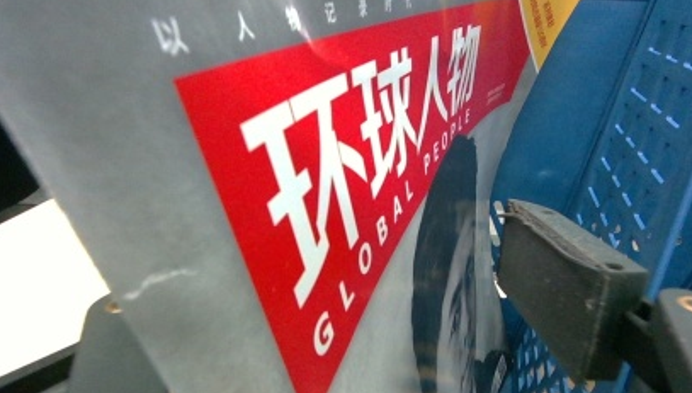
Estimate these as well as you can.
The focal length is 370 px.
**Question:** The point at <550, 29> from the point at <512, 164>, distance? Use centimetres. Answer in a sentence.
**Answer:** The distance is about 8 centimeters.

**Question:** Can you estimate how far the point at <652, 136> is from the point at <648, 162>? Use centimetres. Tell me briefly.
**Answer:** Somewhere around 1 centimeter.

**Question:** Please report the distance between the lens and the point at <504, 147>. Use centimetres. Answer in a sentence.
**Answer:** The point at <504, 147> sits about 23 centimeters away.

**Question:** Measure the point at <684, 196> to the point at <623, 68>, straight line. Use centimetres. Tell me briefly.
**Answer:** Roughly 10 centimeters.

